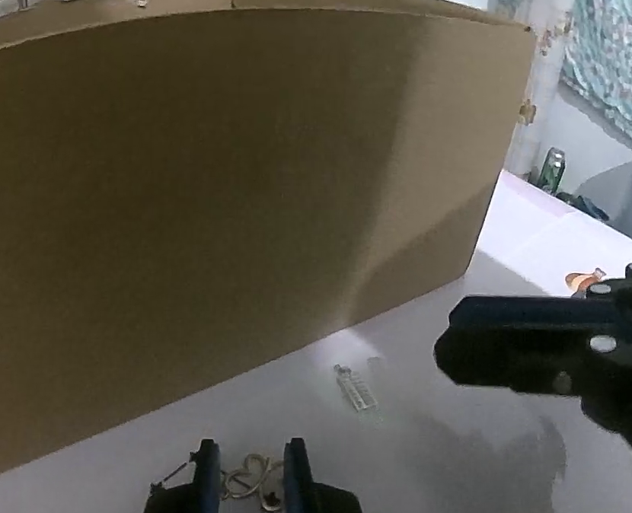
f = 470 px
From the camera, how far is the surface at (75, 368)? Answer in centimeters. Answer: Somewhere near 10.7 cm.
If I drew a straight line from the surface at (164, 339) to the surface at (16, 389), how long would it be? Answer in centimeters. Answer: Straight line: 4.3 cm.
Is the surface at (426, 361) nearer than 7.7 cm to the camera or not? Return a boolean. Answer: false
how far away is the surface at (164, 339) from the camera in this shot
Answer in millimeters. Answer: I'd say 120 mm.
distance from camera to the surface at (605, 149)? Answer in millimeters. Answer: Looks like 1364 mm.
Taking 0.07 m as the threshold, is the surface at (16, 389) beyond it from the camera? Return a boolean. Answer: true
